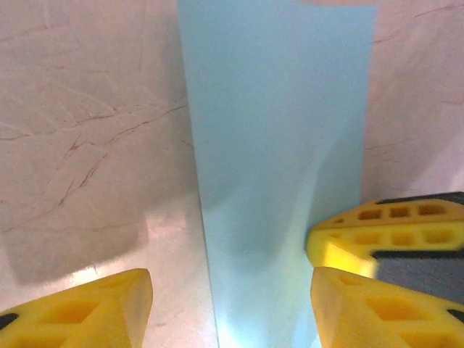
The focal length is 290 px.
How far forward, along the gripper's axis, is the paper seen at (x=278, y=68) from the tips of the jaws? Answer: About 4.4cm
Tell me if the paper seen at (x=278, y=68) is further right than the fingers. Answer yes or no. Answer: Yes
